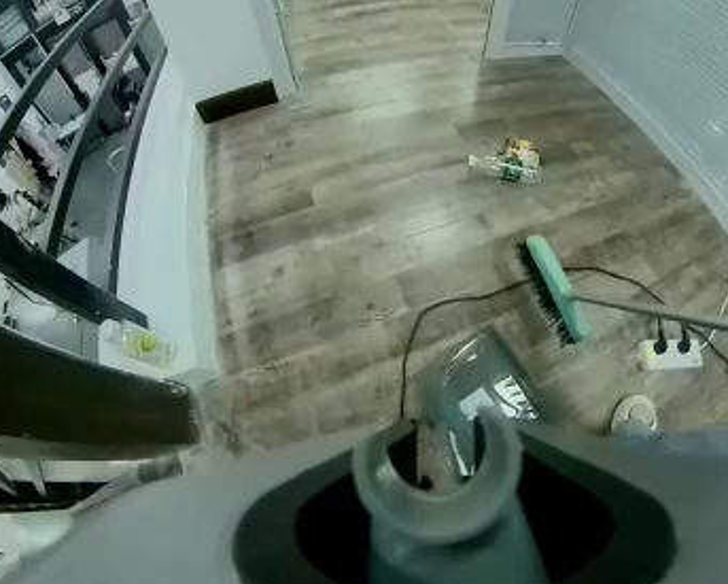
Does the spot at pixel <446, 28> appear deeper in the image than the spot at pixel <228, 230>? Reply YES or NO. YES
Does the spot at pixel <211, 124> appear deeper in the image than the spot at pixel <160, 457>? Reply YES or NO. YES
Does the spot at pixel <440, 43> appear deeper in the image than the spot at pixel <712, 366>? Reply YES or NO. YES
dist the spot at pixel <160, 457> to the spot at pixel <446, 28> in centimetres? 205.7 centimetres
Depth reading at the spot at pixel <610, 168> in centimetres? 86.3 centimetres
How far off is the spot at pixel <211, 124> from the spot at pixel <610, 168> in centimetres? 151.7 centimetres
